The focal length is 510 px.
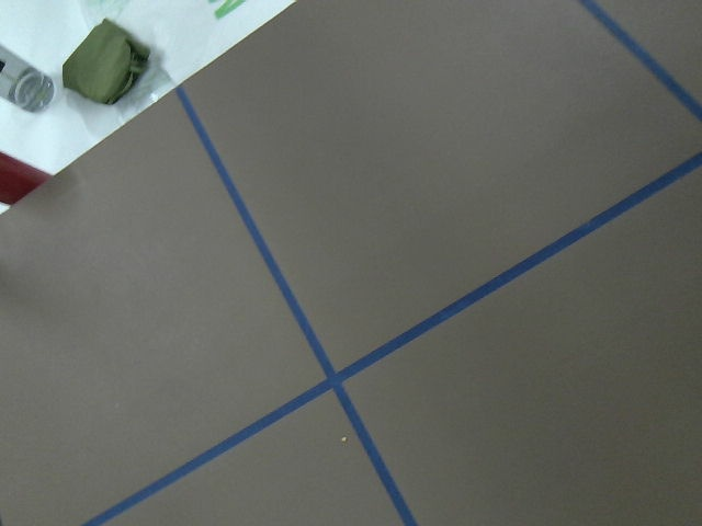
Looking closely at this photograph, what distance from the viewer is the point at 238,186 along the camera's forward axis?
54.8 cm

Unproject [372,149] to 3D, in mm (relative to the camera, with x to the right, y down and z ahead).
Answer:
(21, -117, 514)

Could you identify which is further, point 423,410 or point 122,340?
point 122,340

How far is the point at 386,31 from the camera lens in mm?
542

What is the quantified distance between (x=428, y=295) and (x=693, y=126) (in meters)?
0.268

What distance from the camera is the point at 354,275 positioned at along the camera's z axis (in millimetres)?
488

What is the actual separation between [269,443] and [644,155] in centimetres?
42.1

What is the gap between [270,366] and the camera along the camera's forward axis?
491mm

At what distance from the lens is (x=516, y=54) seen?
49.4cm

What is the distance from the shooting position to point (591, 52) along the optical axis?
473mm

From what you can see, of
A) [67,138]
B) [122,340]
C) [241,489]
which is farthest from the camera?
[67,138]

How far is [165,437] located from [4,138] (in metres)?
0.607

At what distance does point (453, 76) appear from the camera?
50.8cm

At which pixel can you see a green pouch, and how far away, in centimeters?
(105, 61), 73.0 centimeters

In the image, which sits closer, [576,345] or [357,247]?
[576,345]

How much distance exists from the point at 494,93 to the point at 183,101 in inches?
13.84

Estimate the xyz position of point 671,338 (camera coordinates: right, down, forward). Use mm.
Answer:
(254, 57, 403)

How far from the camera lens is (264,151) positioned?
1.803 ft
